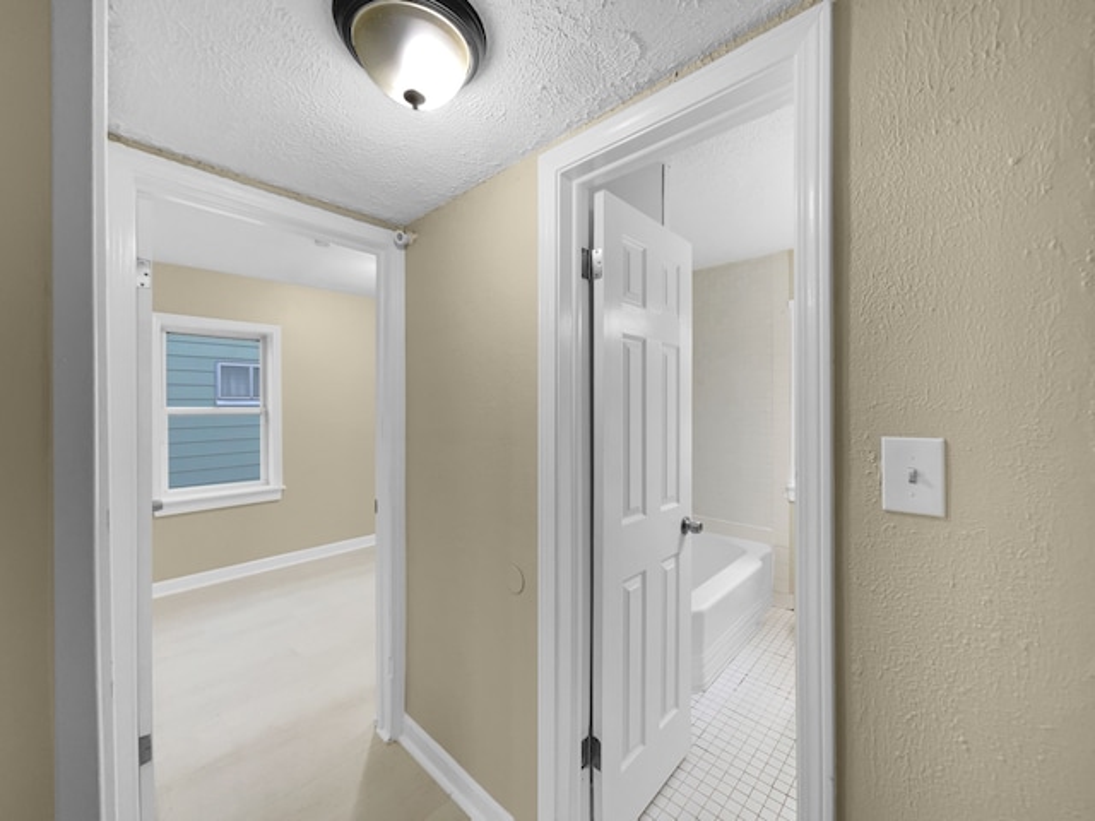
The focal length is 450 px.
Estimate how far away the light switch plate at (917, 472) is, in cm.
75.3
